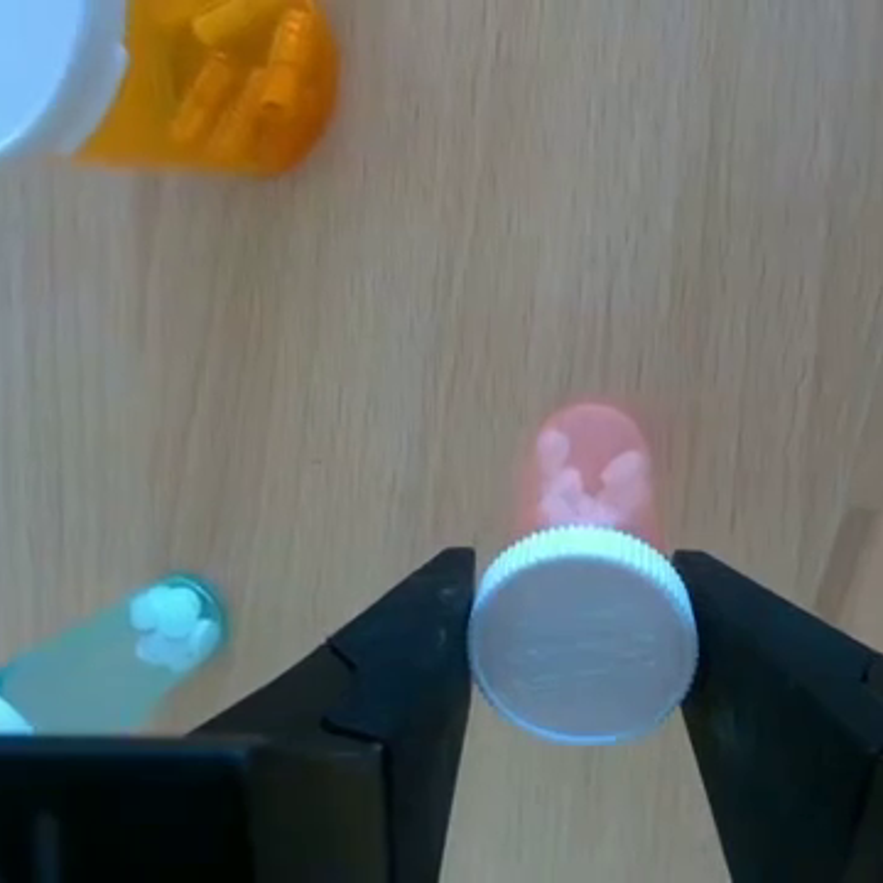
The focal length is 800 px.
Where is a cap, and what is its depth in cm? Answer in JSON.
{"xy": [582, 638], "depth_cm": 8.8}
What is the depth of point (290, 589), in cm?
18.8
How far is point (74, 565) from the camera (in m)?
0.203
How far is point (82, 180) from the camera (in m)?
0.177
